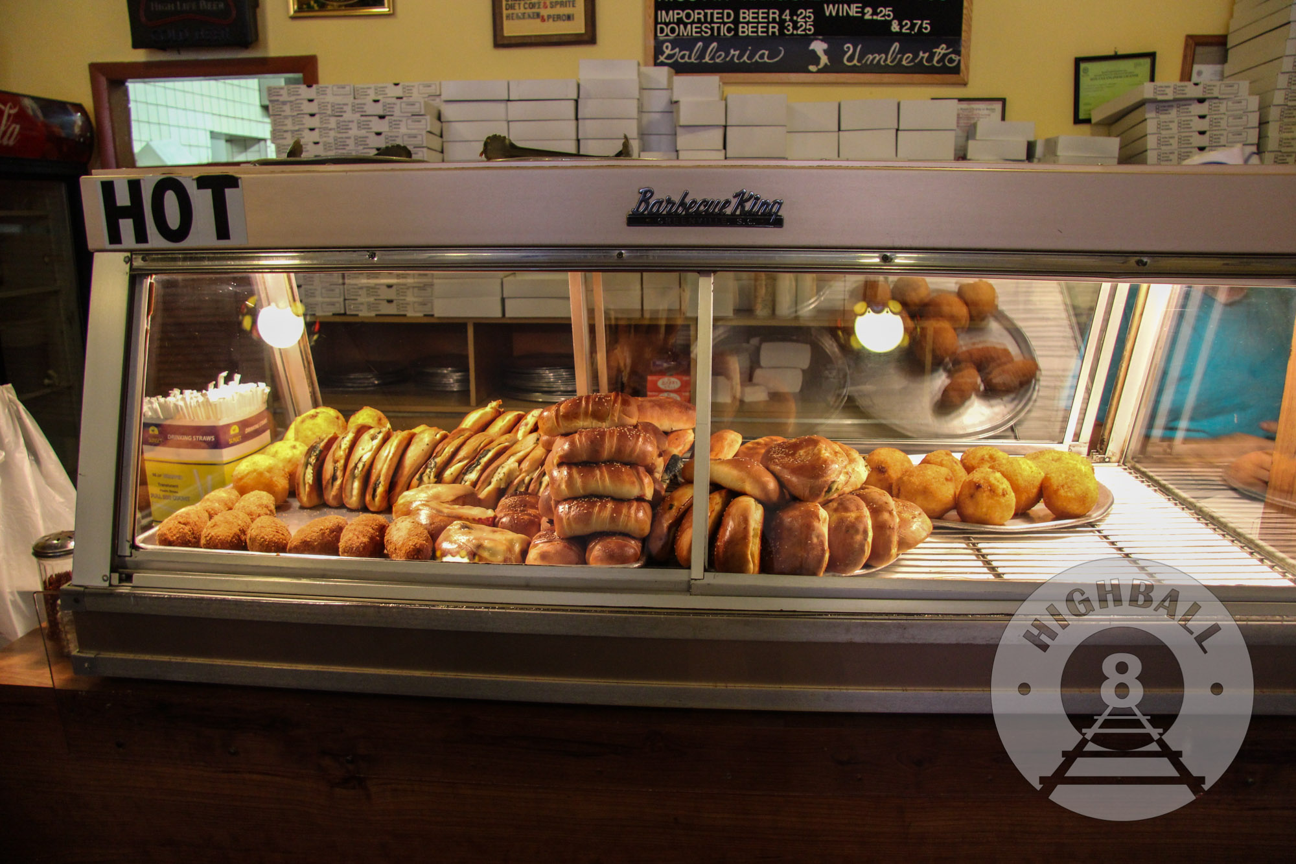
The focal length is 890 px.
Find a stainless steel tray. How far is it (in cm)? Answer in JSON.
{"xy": [923, 389], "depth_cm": 151.7}
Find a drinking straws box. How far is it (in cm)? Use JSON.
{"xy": [199, 440], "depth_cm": 138.8}
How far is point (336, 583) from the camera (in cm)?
114.1
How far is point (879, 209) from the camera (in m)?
1.04
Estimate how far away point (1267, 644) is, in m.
1.07
